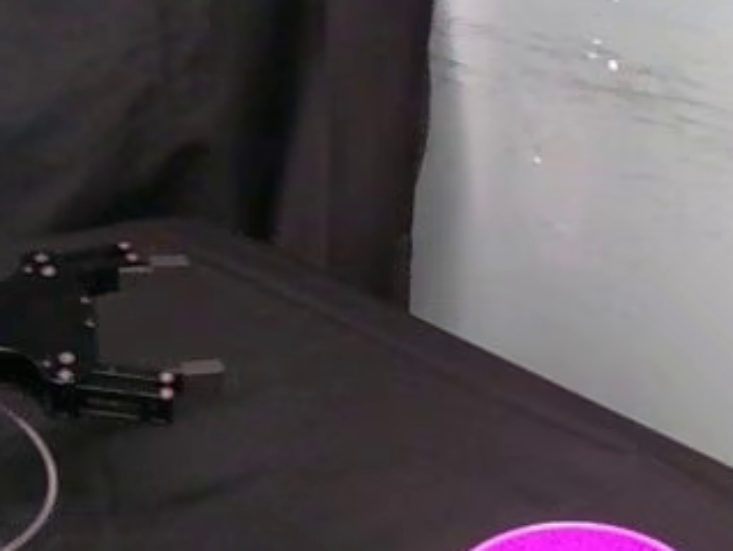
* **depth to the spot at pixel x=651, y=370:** 35.0 inches
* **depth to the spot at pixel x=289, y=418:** 23.3 inches
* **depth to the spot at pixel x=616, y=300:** 35.6 inches
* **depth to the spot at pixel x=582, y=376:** 38.0 inches
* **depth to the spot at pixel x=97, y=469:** 21.2 inches
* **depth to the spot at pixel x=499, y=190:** 39.8 inches
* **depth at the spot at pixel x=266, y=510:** 19.7 inches
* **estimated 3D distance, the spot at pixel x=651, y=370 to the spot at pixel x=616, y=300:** 3.1 inches
